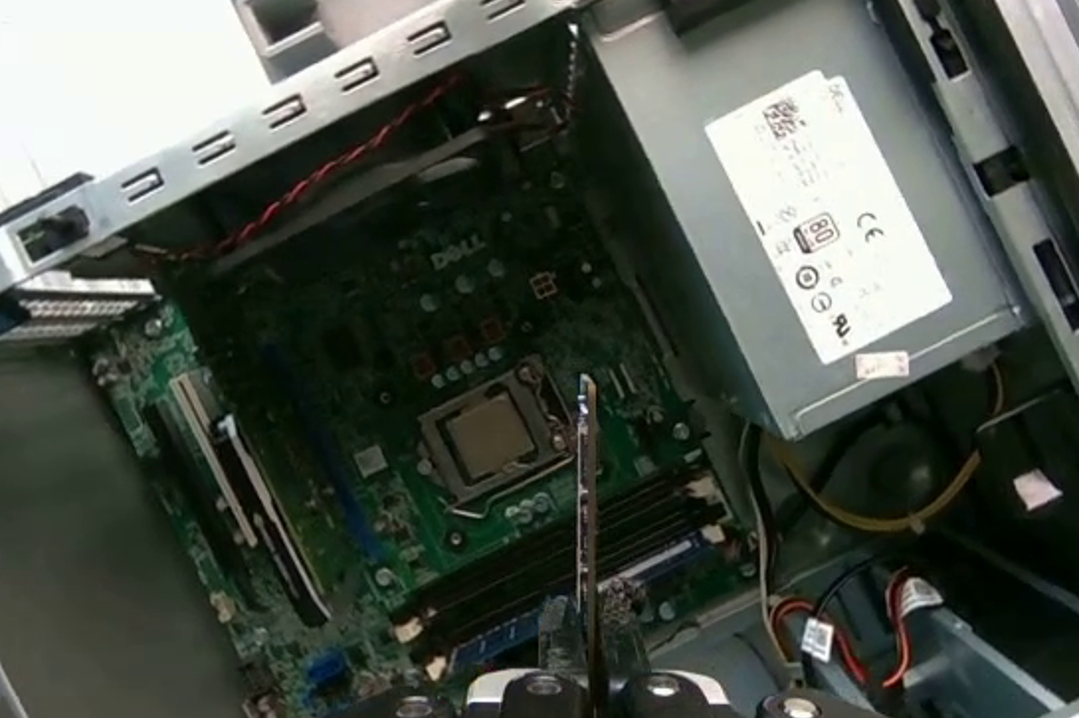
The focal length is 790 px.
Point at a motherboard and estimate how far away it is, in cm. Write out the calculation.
Location: (345, 406)
Opposite edges: (187, 547), (660, 355)
Size in the image = √((660 - 187)² + (547 - 355)²) = 510 px
Physical size ≈ 24.3 cm
Depth = focal length × physical size / size in the image = 790 × 24.3 / 510 = 37.6 cm
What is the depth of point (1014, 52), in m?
0.210
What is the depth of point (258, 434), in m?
0.309
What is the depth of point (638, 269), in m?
0.369
